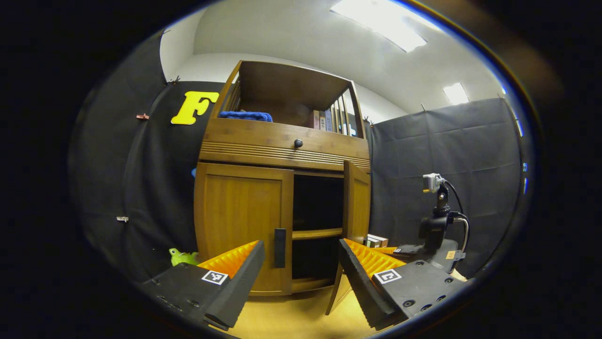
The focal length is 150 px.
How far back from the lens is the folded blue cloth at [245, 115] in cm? around 47.5 cm
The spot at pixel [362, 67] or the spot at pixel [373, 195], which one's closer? the spot at pixel [373, 195]
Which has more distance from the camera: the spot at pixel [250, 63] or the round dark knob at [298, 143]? the spot at pixel [250, 63]
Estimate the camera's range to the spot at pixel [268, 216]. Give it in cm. around 39.4 cm
